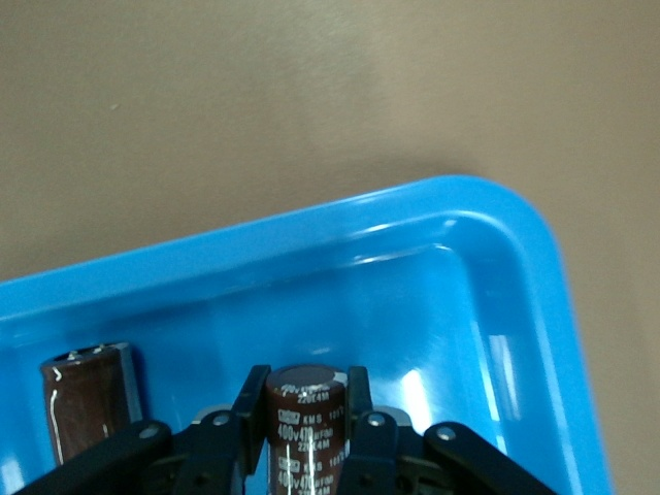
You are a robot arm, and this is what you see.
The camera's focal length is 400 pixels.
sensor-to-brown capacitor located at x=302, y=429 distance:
13 centimeters
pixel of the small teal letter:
not in this picture
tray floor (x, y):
x=443, y=309
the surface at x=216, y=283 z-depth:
15 centimeters
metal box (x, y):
can't see any metal box
